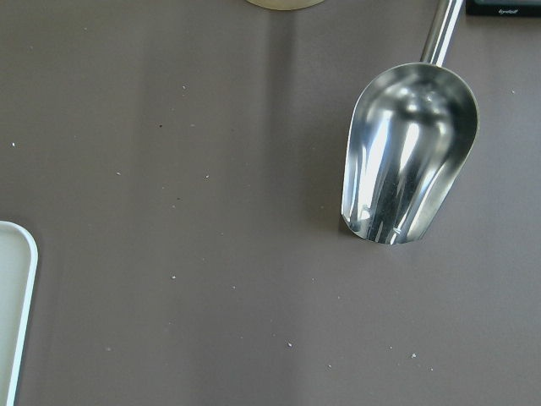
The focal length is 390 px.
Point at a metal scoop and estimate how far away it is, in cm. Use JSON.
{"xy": [409, 151], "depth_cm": 32.3}
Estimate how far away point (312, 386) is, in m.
0.327
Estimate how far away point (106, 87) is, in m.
0.383
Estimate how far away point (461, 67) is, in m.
0.353
